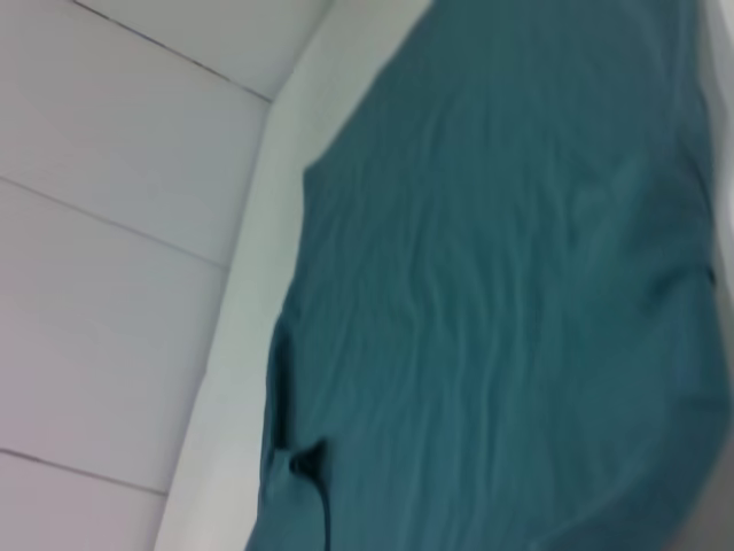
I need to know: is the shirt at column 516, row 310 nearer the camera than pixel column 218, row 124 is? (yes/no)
yes
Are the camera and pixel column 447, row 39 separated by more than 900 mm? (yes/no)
no
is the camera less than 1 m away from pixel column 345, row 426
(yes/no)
yes
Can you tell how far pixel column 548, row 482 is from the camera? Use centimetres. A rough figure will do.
32 cm
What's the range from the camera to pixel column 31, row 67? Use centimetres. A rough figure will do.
116 cm
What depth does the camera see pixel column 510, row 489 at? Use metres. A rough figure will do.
0.34 m
